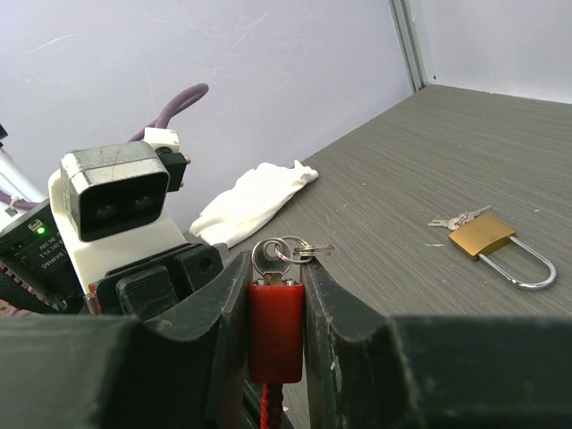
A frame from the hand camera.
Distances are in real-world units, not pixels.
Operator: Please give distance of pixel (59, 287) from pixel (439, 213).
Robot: ~45.6 cm.
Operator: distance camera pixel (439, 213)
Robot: ~49.1 cm.
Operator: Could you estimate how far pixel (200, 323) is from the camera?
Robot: ~7.5 cm.
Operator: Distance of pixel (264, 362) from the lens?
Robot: ~11.3 cm.
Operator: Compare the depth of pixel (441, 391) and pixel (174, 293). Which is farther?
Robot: Pixel (174, 293).
